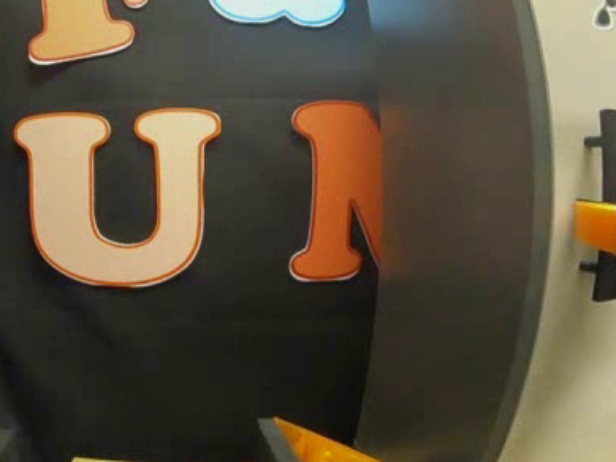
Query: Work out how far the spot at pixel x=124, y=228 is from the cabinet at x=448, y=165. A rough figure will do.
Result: approx. 0.52 m
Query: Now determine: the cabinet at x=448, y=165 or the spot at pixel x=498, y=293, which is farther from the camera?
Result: the cabinet at x=448, y=165
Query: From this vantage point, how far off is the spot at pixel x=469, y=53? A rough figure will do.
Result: approx. 0.42 m
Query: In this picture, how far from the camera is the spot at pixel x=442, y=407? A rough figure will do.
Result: approx. 0.49 m
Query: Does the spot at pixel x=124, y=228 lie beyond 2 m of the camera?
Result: nope
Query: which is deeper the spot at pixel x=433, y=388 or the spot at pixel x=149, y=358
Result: the spot at pixel x=149, y=358
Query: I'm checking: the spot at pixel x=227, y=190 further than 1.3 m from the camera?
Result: nope
